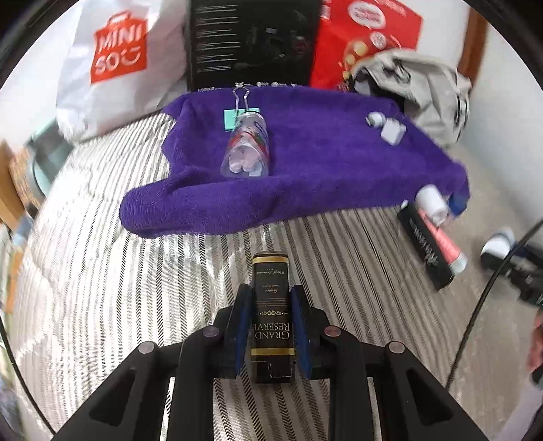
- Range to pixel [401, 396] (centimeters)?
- 3.8 centimeters
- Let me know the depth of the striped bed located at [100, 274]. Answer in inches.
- 4.7 inches
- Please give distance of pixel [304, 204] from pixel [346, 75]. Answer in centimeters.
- 32.3 centimeters
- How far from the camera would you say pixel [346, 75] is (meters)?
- 0.307 meters
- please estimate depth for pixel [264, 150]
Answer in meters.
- 0.171 meters
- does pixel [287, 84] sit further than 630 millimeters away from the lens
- no
